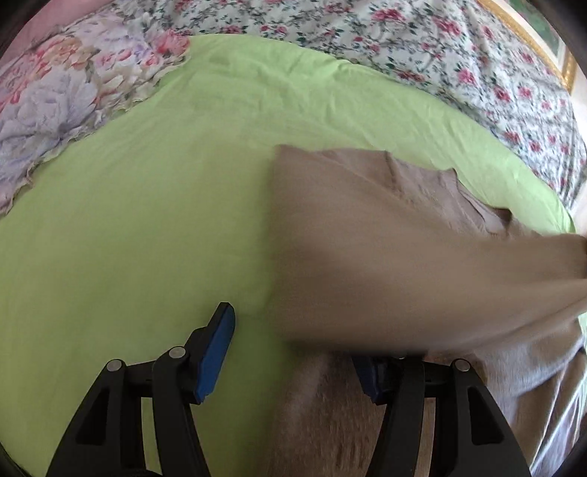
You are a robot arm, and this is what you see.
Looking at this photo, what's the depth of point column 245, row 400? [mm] approx. 97 mm
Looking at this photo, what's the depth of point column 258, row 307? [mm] approx. 132 mm
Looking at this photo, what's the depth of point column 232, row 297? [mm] approx. 132 mm
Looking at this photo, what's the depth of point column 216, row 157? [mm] approx. 212 mm
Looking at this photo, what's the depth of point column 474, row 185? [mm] approx. 289 mm
